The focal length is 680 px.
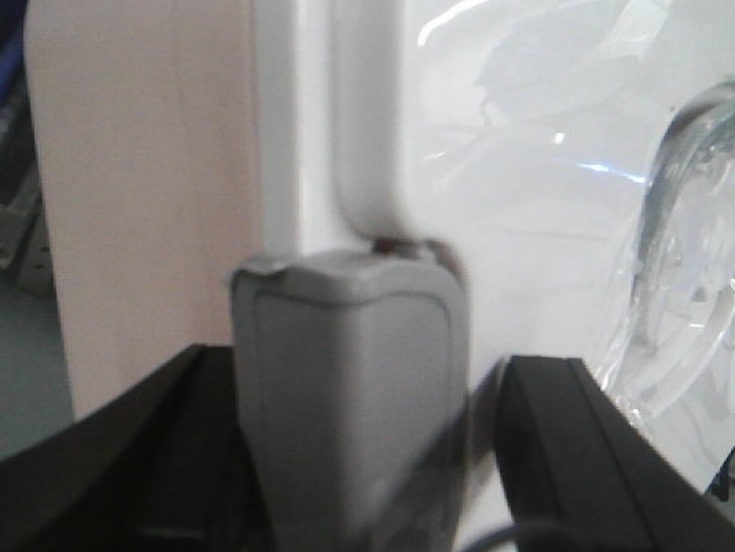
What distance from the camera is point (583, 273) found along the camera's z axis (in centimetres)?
15.5

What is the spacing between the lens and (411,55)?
0.091 m

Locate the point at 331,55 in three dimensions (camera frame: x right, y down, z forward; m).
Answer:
(-0.005, -0.030, 0.090)

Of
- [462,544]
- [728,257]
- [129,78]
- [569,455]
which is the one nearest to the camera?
[569,455]

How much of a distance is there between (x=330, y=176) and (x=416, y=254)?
18 millimetres

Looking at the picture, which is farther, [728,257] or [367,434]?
[728,257]

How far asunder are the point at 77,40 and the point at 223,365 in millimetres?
62

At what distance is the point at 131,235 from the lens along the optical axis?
122mm

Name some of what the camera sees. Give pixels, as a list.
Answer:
- clear recessed handle (704, 227)

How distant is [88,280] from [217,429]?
0.191 feet

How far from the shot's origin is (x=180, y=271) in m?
0.117

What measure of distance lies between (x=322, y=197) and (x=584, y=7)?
0.068 meters

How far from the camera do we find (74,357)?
0.157m

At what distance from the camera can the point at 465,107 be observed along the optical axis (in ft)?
0.341

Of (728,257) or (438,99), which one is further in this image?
(728,257)

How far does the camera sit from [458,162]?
0.343ft

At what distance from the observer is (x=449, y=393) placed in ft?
0.345

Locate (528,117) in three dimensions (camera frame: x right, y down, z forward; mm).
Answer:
(29, -28, 120)
